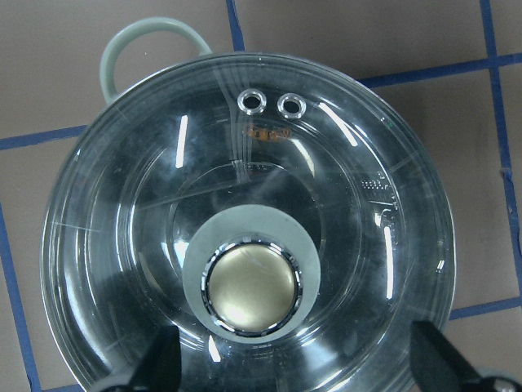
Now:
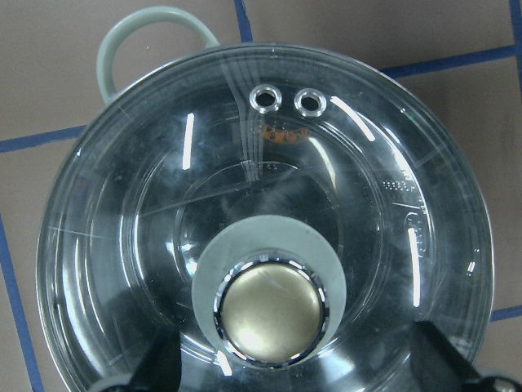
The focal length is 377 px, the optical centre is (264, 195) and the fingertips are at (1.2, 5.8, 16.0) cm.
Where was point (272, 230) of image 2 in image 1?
[255, 217]
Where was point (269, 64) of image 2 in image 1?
[257, 71]
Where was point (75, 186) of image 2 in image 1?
[76, 180]
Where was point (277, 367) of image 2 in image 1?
[257, 336]
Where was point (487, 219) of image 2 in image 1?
[450, 217]
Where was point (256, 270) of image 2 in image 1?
[238, 250]
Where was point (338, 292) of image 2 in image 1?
[313, 274]
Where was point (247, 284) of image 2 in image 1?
[231, 262]
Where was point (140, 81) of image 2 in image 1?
[139, 84]
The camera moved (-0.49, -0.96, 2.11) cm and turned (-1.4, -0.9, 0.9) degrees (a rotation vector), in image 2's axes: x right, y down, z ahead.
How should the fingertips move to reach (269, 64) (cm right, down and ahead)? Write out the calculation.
Same point in image 1: (257, 71)
Lens distortion: small
Corrected for the turn = (257, 71) rotated by (1.4, 0.9, -0.9) degrees = (261, 61)
Disparity in x = 261 - 269 = -8 px, too small to triangulate
Depth by eye ~ 18.8 cm
Right of the camera = (x - centre x) * depth / focal length = (269 - 264) * 18.8 / 377 = 0.2 cm
Down from the camera = (y - centre y) * depth / focal length = (64 - 195) * 18.8 / 377 = -6.5 cm
Offset = (right, down, depth) - fingertips = (0.2, -6.5, 18.8) - (1.2, 5.8, 16.0) = (-1.0, -12.3, 2.8) cm
Between the fingers? no
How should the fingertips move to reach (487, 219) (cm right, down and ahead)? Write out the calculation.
Same point in image 1: (450, 217)
Lens distortion: small
Corrected for the turn = (450, 217) rotated by (1.4, 0.9, -0.9) degrees = (457, 205)
Disparity in x = 457 - 487 = -30 px
Pixels from centre = 457 - 264 = 193 px
Depth = (focal length * move right - pixels from centre * move ahead) / disparity = (377 * (-0.49) - 193 * 2.11) / (-30) = (-184.73 - 407.23) / (-30) = -591.96 / (-30) = 19.7 cm
Right of the camera = (x - centre x) * depth / focal length = (487 - 264) * 19.7 / 377 = 11.7 cm
Down from the camera = (y - centre y) * depth / focal length = (219 - 195) * 19.7 / 377 = 1.3 cm
Offset = (right, down, depth) - fingertips = (11.7, 1.3, 19.7) - (1.2, 5.8, 16.0) = (10.5, -4.5, 3.7) cm
Between the fingers? no
